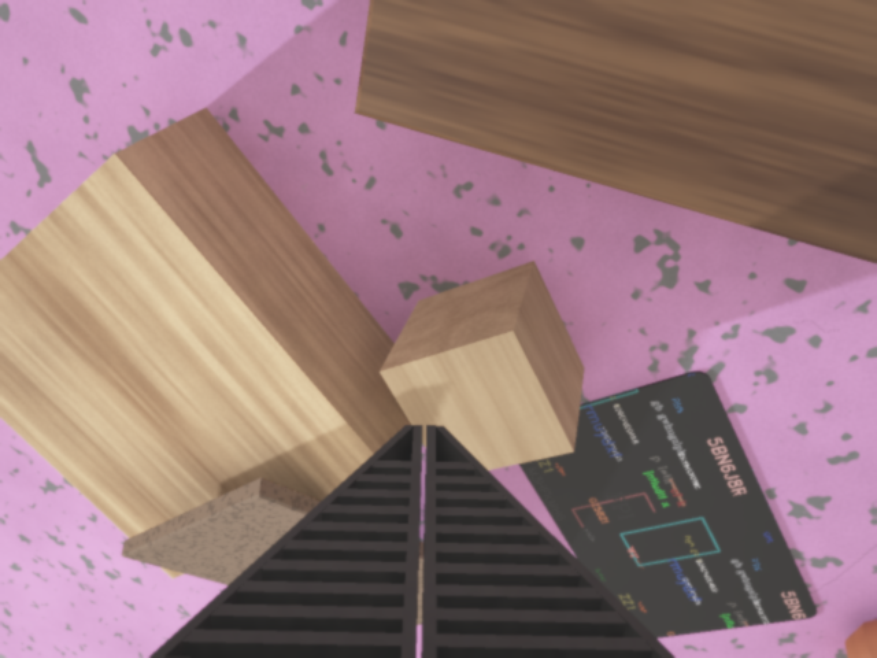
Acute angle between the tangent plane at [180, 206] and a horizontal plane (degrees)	90
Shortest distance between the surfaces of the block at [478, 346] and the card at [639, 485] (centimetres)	0.9
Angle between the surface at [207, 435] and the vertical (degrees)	90
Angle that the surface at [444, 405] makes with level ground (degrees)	0
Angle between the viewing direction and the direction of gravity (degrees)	35
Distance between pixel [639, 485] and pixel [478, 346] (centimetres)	7.4
